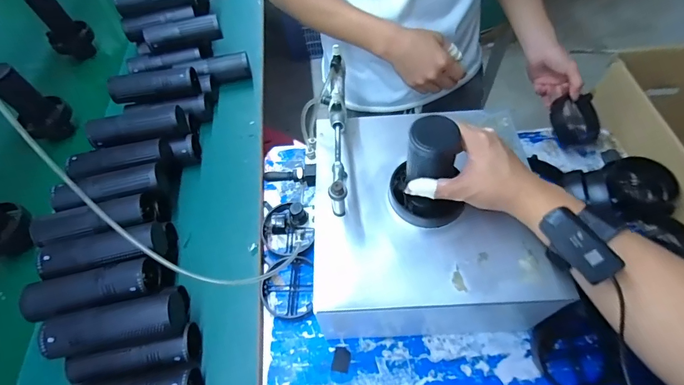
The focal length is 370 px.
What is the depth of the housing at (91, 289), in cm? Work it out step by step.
Endpoints: (19, 305), (161, 272)
Actual size ≈ 20.3 cm
Apparent size = √((161 - 19)² + (305 - 272)²) = 146 px
Depth = focal length × actual size / apparent size = 370 × 20.3 / 146 = 51.4 cm
